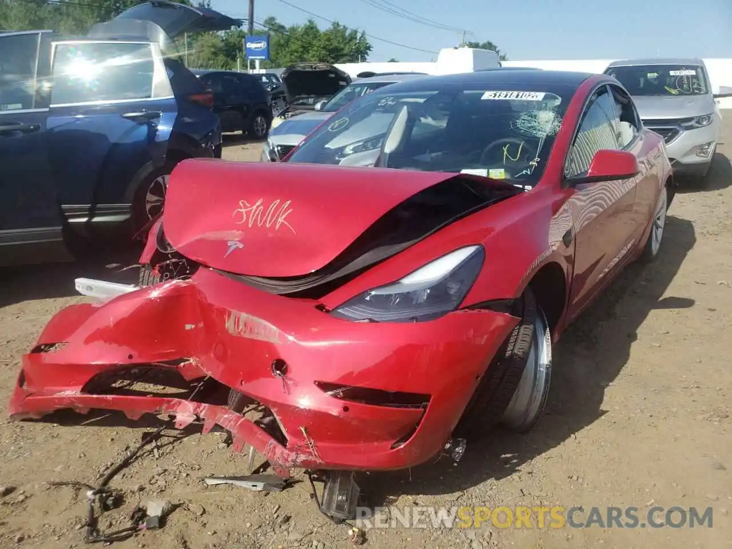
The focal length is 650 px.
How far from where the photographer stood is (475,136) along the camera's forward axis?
132 inches

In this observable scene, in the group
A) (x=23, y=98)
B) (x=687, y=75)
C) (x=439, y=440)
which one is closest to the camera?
(x=439, y=440)

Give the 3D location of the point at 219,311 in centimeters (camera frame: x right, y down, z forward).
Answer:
(-52, 13, 230)

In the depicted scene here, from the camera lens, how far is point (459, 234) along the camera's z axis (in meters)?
2.32

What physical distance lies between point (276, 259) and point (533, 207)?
1110 millimetres

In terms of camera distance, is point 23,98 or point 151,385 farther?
point 23,98

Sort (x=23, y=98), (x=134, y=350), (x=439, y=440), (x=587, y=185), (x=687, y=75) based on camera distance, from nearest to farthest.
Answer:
1. (x=439, y=440)
2. (x=134, y=350)
3. (x=587, y=185)
4. (x=23, y=98)
5. (x=687, y=75)

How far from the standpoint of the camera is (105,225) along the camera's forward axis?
15.3 feet

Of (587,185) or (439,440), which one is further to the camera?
(587,185)

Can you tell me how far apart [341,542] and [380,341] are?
717 millimetres

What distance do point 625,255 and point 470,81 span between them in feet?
4.92

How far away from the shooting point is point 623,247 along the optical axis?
13.0ft

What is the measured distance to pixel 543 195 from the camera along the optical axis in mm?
2822

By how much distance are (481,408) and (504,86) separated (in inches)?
76.7

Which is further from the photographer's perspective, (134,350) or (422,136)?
(422,136)

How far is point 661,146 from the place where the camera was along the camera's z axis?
16.3 ft

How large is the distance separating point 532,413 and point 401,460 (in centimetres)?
81

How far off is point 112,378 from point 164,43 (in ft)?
11.6

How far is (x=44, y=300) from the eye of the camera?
4.61 meters

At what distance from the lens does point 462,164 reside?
10.6ft

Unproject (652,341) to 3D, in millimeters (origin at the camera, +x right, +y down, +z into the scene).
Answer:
(1702, 396, 3838)

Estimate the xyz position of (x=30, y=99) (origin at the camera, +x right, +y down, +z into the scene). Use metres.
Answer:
(-2.31, -1.21, 4.44)

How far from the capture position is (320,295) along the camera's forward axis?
7.34 feet
